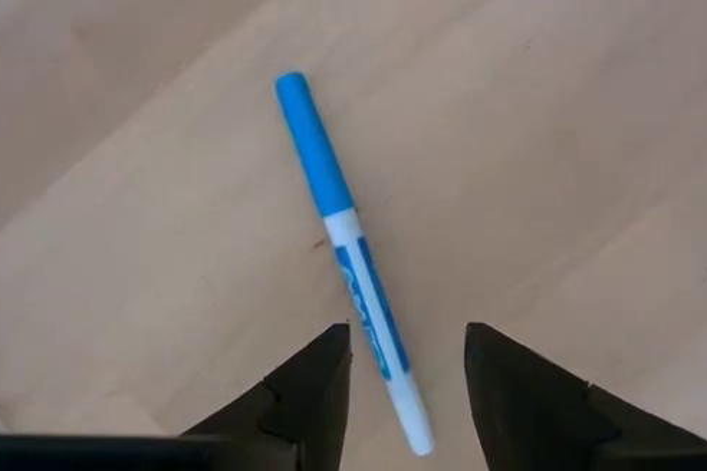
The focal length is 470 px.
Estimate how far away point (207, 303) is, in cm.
16.5
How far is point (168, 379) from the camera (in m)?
0.167
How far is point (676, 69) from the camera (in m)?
0.164
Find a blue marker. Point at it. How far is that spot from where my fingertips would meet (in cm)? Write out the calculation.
Where the fingertips would meet: at (393, 344), depth ~ 11.0 cm
Blue marker: at (309, 135), depth ~ 15.4 cm
Forward = object depth - fingertip depth = 15.4 - 11.0 = 4.4 cm
Right of the fingertips ~ -2.4 cm
Down from the fingertips ~ -6.1 cm
Total distance = sqrt(forward**2 + right**2 + down**2) = sqrt(4.4**2 + (-2.4)**2 + (-6.1)**2) = 7.9 cm
